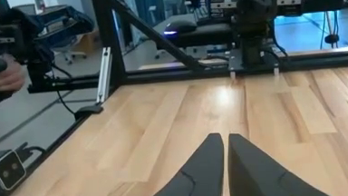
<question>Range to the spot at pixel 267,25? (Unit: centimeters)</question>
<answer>Maybe 67.0 cm.</answer>
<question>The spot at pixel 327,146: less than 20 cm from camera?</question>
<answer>nope</answer>
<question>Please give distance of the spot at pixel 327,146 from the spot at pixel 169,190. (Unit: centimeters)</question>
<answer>40.0 cm or so.</answer>
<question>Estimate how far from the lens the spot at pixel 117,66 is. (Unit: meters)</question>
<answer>It's about 0.786 m away.</answer>
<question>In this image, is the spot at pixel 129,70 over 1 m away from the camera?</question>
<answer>nope</answer>
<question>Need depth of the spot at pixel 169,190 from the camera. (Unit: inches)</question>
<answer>Close to 2.6 in.</answer>
